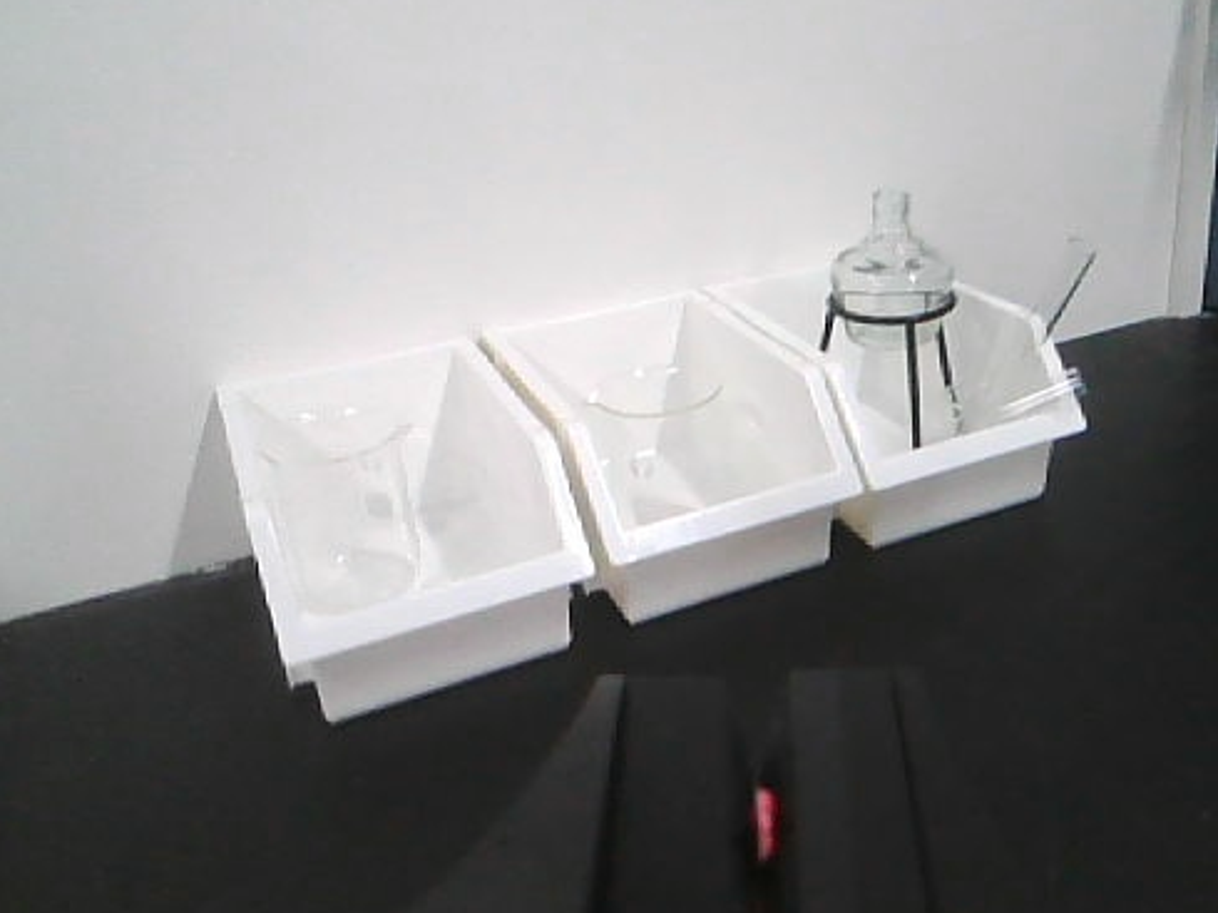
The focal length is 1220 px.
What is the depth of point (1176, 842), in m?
0.51
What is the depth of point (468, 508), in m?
0.75
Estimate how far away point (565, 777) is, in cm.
9.7
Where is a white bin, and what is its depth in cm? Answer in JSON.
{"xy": [500, 546], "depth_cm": 69.1}
